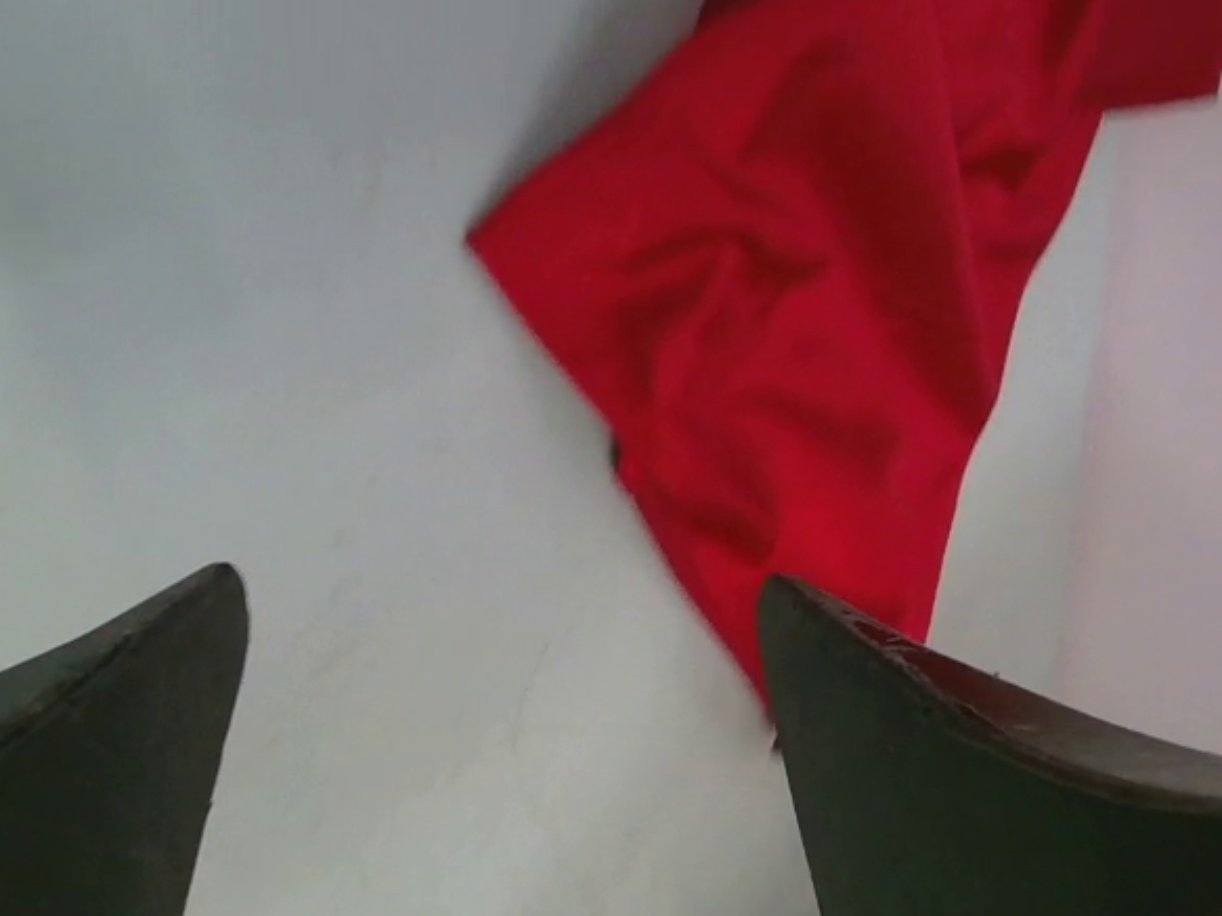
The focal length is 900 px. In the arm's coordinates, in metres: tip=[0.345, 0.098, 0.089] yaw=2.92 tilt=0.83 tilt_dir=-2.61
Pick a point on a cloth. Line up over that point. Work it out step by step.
Cloth: at (764, 256)
Spot straight below the gripper: (284, 476)
Gap right in the picture: about 0.156 m
Gap up in the picture: about 0.039 m
Picture right, in the arm's axes = (cos(yaw), sin(yaw)) = (cos(2.92), sin(2.92)) = (-0.976, 0.220)
Picture up, in the arm's axes = (-sin(yaw), cos(yaw)) = (-0.220, -0.976)
Move = gap right * picture right + gap up * picture up = 0.156 * (-0.976, 0.220) + 0.039 * (-0.220, -0.976) = (-0.161, -0.004) m
Target = tip + move = (0.345, 0.098) + (-0.161, -0.004) = (0.184, 0.094) m
Length of the move = sqrt((-0.161)^2 + (-0.004)^2) = 0.161 m
Lined up to begin with (within 0.02 m)? 0.161 >= 0.02, so no
